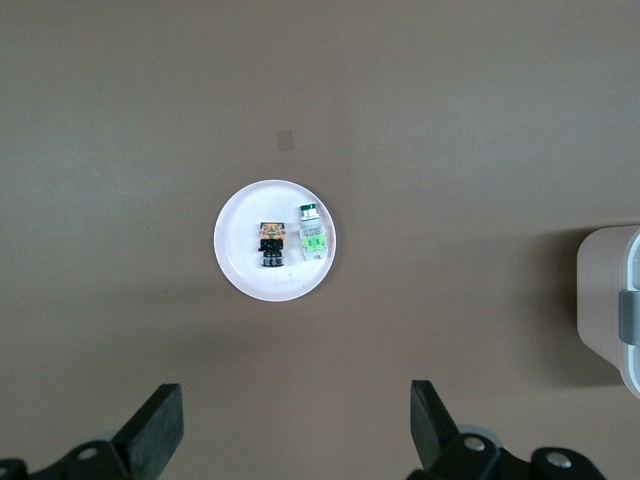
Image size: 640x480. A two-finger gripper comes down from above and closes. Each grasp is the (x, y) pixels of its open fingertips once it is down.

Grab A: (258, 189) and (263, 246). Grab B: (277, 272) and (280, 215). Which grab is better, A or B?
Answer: B

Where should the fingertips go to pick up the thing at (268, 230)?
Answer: [[255, 243], [290, 244]]

